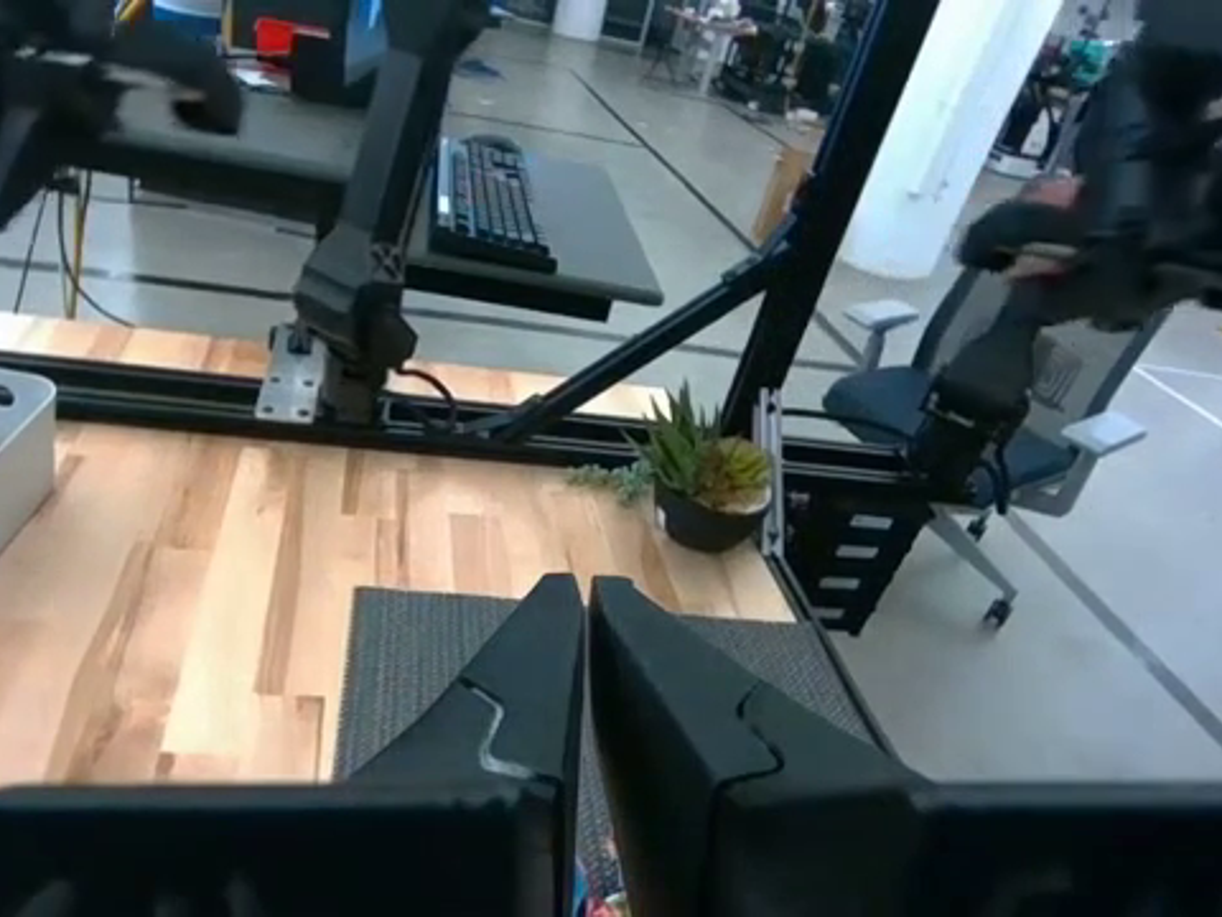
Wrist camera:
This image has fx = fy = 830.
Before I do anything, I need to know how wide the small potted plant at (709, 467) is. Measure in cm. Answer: I'd say 11.7 cm.
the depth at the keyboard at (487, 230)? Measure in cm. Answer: Roughly 102.7 cm.
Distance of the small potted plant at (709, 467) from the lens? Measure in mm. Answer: 678 mm.
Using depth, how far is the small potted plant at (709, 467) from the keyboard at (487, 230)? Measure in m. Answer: 0.495 m
